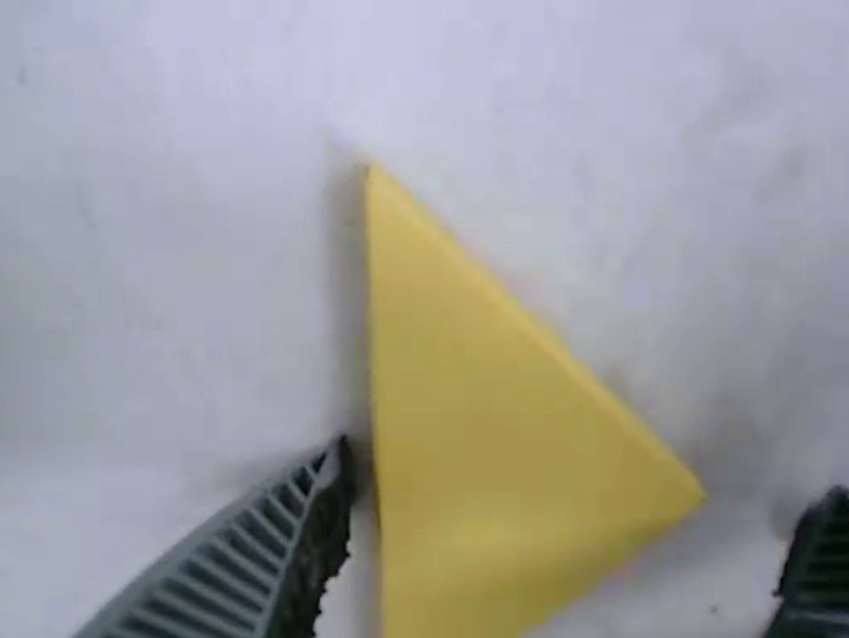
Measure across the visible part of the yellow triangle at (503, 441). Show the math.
Actual size ≈ 4.3 cm
Edges: (374, 446), (654, 436)
Size in the image = √((654 − 374)² + (446 − 436)²) = 280 px
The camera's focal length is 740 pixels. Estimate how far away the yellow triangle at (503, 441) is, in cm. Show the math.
Depth = focal length × actual size / size in the image = 740 × 4.3 / 280 = 11.4 cm
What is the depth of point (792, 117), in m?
0.093
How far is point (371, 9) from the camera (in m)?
0.088
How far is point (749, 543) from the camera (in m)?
0.128
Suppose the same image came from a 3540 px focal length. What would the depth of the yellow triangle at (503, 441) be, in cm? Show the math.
Depth = focal length × actual size / size in the image = 3540 × 4.3 / 280 = 54.4 cm
